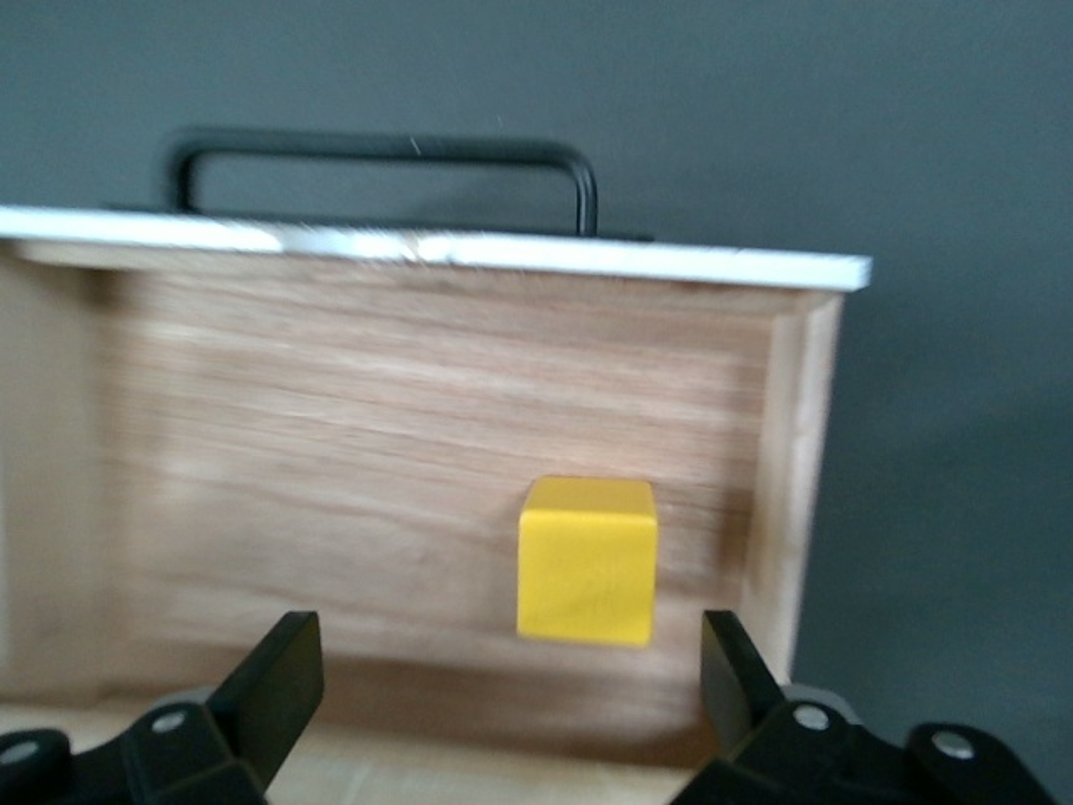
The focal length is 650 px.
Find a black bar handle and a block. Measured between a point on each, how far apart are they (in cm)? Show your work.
Black bar handle: pixel (383, 155), depth ≈ 23.1 cm
Block: pixel (585, 560), depth ≈ 22.0 cm
Difference across the image ≈ 15.9 cm
Depth difference = 23.1 − 22.0 = 1.1 cm
Total distance = √(difference across the image² + depth difference²) = √(15.9² + 1.1²) = 15.9 cm
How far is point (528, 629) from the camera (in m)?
0.23
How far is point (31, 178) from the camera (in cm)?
38.0
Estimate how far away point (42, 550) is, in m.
0.27
